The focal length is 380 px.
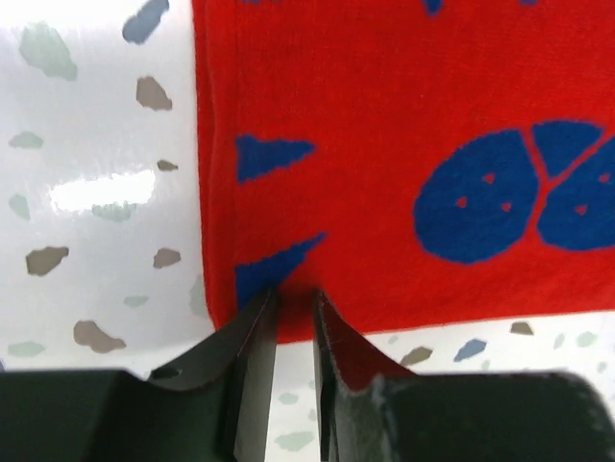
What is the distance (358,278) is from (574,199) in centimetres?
9.9

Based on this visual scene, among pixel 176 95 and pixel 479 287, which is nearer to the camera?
pixel 176 95

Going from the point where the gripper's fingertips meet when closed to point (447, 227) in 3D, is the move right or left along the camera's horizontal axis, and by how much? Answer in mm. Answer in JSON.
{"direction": "right", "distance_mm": 62}

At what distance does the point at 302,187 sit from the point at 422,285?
70 millimetres

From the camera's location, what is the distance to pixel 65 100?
4.22 inches

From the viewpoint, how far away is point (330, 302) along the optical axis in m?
0.124

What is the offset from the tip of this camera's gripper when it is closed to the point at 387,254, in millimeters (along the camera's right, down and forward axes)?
(37, -16, 0)

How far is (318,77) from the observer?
0.378 feet

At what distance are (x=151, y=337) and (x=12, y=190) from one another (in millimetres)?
70

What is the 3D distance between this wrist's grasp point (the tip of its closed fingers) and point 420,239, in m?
0.055

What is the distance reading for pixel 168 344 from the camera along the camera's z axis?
15.1 cm

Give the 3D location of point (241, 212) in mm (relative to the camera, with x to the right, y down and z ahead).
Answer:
(-25, -7, 128)

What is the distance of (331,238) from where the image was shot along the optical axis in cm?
14.0

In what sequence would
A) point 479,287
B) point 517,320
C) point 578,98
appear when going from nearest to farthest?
point 578,98 < point 479,287 < point 517,320

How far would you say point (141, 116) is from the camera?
4.48 inches

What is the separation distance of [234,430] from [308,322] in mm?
94

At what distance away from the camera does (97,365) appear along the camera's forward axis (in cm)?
14.7

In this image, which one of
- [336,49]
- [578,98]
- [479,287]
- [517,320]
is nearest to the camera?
[336,49]

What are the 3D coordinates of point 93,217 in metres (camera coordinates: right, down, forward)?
(-0.073, -0.006, 0.123)

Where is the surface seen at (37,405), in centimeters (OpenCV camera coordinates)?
(-2.3, 1.5, 3.1)

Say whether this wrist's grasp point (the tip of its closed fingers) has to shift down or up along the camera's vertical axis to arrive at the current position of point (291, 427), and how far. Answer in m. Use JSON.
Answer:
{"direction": "down", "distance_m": 0.074}

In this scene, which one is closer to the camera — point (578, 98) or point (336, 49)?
point (336, 49)

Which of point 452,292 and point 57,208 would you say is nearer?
point 57,208

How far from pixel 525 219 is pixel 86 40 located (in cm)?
16.8

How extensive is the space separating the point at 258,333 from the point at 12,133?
9.2cm

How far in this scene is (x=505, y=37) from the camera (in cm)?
12.2

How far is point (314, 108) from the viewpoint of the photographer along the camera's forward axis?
11.9cm
